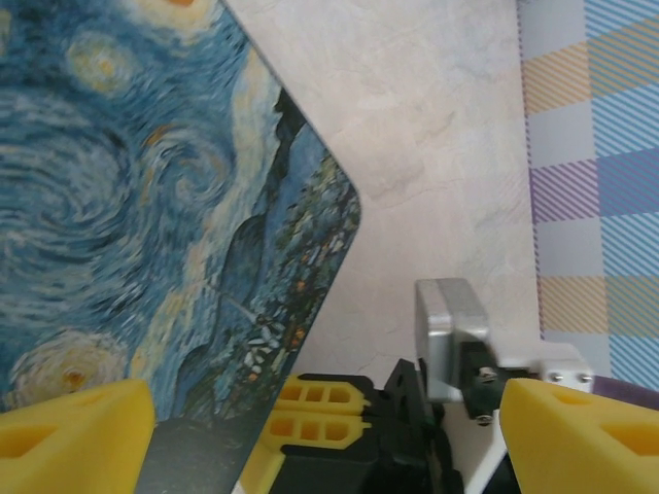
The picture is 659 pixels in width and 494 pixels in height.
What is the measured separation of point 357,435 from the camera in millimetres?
169

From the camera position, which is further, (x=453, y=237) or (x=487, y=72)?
(x=487, y=72)

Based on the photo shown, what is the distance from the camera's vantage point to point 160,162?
108 millimetres

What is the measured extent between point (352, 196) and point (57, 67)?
106 millimetres

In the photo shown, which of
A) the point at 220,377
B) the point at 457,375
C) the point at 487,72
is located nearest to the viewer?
the point at 220,377

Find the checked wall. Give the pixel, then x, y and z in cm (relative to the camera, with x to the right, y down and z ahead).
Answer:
(597, 175), at (40.6, -10.8, 59.3)

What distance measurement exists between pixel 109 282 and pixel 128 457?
4.0cm

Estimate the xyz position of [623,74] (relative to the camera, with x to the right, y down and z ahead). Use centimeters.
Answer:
(42.4, -24.6, 56.5)

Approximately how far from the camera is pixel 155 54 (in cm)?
10.8

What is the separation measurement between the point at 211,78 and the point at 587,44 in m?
0.681

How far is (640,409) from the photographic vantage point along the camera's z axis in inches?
2.89

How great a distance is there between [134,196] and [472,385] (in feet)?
0.407

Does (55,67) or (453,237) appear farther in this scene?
(453,237)

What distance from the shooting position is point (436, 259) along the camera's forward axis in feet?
1.222

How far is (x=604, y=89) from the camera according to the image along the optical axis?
580 mm

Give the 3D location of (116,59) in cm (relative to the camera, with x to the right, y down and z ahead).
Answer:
(-5.2, -4.7, 10.0)

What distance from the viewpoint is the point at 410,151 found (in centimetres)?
34.9

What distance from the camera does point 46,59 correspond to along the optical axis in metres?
0.089
